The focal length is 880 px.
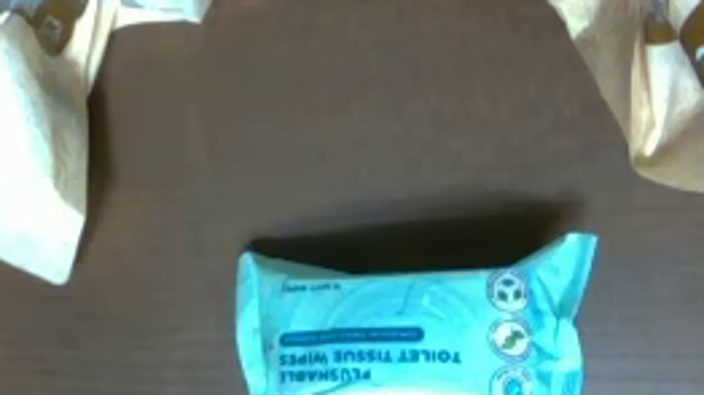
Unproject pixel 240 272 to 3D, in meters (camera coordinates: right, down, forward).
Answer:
(-0.044, 0.029, 0.337)

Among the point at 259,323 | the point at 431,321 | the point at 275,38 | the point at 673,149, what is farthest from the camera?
the point at 275,38

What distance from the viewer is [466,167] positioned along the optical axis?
0.336 m

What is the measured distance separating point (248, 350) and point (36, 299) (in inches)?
4.22

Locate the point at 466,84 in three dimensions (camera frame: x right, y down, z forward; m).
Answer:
(0.041, -0.042, 0.335)

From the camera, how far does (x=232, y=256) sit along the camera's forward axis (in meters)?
0.349

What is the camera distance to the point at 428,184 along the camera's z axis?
0.338 meters

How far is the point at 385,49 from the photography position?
33.9 cm

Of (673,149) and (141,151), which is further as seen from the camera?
(141,151)

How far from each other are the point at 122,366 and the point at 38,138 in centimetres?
10.5

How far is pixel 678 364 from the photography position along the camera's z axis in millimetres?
327

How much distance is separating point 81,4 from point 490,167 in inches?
6.64

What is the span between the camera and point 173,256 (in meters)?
0.352

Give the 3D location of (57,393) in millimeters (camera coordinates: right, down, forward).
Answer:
(-125, 84, 360)

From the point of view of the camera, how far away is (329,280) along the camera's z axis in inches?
12.25

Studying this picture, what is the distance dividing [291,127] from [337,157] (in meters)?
0.021

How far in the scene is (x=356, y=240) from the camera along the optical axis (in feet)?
1.121

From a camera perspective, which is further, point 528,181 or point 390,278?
point 528,181

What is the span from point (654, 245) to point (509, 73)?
77mm

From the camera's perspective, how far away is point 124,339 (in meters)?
0.356

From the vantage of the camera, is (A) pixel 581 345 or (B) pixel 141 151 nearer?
(A) pixel 581 345

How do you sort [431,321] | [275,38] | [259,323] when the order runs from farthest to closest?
[275,38] → [259,323] → [431,321]

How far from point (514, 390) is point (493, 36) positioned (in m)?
0.128
